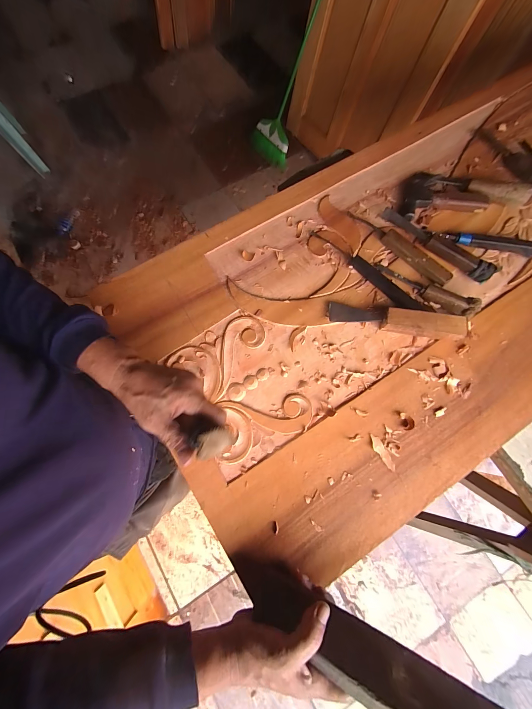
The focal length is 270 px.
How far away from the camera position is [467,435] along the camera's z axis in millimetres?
416

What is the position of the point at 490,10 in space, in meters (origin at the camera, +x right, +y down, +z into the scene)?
(0.769, -1.182, 0.918)

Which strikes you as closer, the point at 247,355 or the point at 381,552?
the point at 247,355

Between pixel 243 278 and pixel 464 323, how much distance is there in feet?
1.233

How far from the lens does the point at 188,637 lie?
315 millimetres

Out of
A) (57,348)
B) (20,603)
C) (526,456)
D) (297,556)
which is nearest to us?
(20,603)

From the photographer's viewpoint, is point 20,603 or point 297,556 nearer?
point 20,603

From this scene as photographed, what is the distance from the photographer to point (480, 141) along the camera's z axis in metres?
0.572

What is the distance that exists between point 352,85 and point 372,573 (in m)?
2.328

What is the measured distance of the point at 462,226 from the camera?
526 millimetres

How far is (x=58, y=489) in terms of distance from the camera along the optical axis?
243 millimetres

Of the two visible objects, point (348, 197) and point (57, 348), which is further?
point (348, 197)

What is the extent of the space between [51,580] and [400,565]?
133.8cm

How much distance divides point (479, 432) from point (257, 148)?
6.291 ft

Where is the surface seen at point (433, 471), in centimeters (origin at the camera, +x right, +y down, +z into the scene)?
(25.3, 17.7, 40.5)

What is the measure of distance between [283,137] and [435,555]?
2.233 meters

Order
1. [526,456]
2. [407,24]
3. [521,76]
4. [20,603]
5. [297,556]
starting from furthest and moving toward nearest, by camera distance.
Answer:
[407,24] > [521,76] > [526,456] > [297,556] > [20,603]

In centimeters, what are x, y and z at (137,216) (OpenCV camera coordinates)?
(-75.1, -80.6, 156.0)

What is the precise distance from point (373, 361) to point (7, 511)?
18.34 inches

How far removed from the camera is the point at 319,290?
0.483m

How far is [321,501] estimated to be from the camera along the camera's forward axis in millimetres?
393

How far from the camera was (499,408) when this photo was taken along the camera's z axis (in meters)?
0.427

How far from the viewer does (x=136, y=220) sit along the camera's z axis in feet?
5.120
